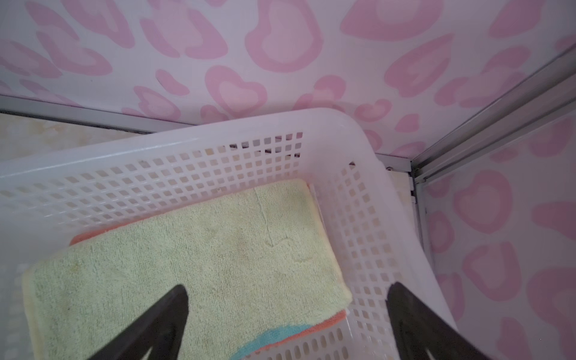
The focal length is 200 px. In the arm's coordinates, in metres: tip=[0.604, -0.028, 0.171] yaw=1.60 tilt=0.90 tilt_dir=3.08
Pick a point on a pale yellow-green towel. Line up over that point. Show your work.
Pale yellow-green towel: at (187, 259)
Where the gripper would land: (272, 286)
Gap right in the image ≈ -0.079 m
Gap up in the image ≈ 0.021 m
Image right, in the arm's axes = (cos(yaw), sin(yaw)) = (cos(1.60), sin(1.60)) = (-0.029, 1.000)
Image up, in the arm's axes = (-sin(yaw), cos(yaw)) = (-1.000, -0.029)
Move = gap right × image right + gap up × image up = -0.079 × (-0.029, 1.000) + 0.021 × (-1.000, -0.029) = (-0.019, -0.080) m
Goal = tip + move = (0.604, -0.028) + (-0.019, -0.080) = (0.585, -0.108) m
Distance to move = √((-0.019)² + (-0.080)²) = 0.082 m
Lined up already (within 0.02 m)? 0.082 ≥ 0.02, so no
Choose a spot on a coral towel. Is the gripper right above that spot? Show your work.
Coral towel: at (93, 235)
Where the gripper would land: (272, 286)
Gap right in the image ≈ -0.175 m
Gap up in the image ≈ 0.043 m
Image right, in the arm's axes = (cos(yaw), sin(yaw)) = (cos(1.60), sin(1.60)) = (-0.029, 1.000)
Image up, in the arm's axes = (-sin(yaw), cos(yaw)) = (-1.000, -0.029)
Move = gap right × image right + gap up × image up = -0.175 × (-0.029, 1.000) + 0.043 × (-1.000, -0.029) = (-0.038, -0.176) m
Goal = tip + move = (0.604, -0.028) + (-0.038, -0.176) = (0.566, -0.204) m
Distance to move = √((-0.038)² + (-0.176)²) = 0.180 m
Lined up (within 0.02 m)? 0.180 ≥ 0.02, so no
